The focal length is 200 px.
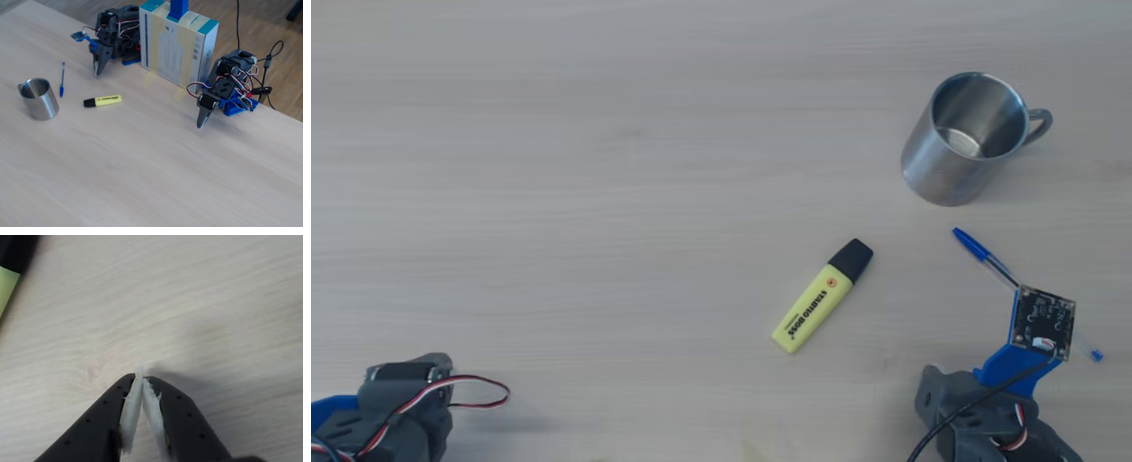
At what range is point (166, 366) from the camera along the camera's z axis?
11.8 cm

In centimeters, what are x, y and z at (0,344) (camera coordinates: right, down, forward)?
(-11.0, -0.3, 14.1)

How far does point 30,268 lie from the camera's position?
0.144 metres

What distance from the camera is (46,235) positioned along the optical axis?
14.4cm

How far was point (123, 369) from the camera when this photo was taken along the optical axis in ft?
0.403

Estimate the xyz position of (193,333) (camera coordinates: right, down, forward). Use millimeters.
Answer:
(25, -9, 118)

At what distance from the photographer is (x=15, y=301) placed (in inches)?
5.62

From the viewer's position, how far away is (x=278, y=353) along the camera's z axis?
10.9cm

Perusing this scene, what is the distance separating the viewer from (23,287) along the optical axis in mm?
143

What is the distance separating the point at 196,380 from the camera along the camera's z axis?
114mm

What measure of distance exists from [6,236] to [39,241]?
0.022 m

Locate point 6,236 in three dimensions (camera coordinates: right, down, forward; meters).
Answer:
(-0.093, -0.072, 0.127)

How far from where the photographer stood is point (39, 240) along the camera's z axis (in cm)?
14.4
